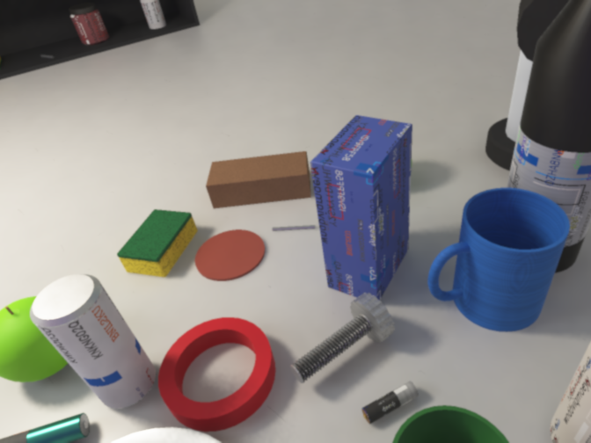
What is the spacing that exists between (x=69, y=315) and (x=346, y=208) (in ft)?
0.784

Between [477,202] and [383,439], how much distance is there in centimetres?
23.2

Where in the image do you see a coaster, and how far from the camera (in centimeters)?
[229, 255], 55.7 centimeters

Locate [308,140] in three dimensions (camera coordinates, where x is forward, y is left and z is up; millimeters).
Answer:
(757, -23, 140)

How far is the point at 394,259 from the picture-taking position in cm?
48.1

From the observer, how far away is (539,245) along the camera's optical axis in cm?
42.3

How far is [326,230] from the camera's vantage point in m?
0.436

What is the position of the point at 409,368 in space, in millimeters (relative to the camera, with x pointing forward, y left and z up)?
(407, -107, -139)

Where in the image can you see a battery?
(390,402)

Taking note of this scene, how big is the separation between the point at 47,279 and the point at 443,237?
0.499 metres

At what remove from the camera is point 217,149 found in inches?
30.46

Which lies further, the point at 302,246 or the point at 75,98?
the point at 75,98

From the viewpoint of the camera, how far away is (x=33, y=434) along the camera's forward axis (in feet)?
1.294

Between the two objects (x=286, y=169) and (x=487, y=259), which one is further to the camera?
(x=286, y=169)

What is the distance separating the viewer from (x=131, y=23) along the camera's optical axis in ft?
4.789

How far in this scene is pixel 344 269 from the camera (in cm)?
46.0

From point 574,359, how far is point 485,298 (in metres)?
0.096

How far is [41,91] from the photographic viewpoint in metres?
1.105
